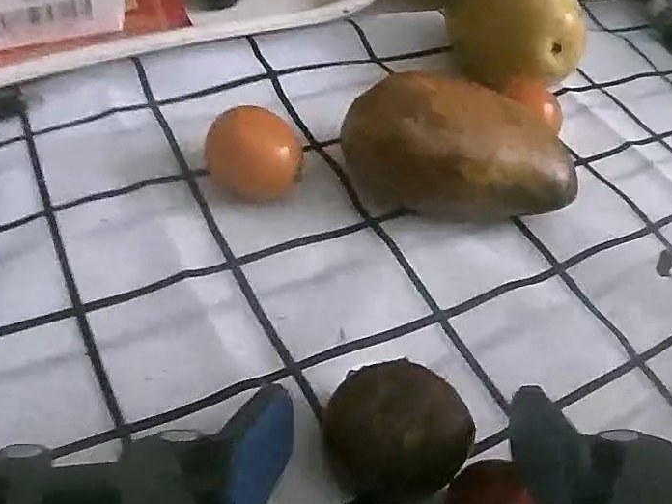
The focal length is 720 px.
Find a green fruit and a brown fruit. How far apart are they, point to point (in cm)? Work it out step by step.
Green fruit: at (512, 19), depth ~ 25.7 cm
Brown fruit: at (436, 146), depth ~ 20.8 cm
Offset across the image ~ 6.3 cm
Depth offset = 25.7 - 20.8 = 4.9 cm
Total distance = sqrt(offset across the image**2 + depth offset**2) = sqrt(6.3**2 + 4.9**2) = 8.0 cm
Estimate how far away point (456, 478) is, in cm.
15.7
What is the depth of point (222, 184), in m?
0.21
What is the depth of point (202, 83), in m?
0.26
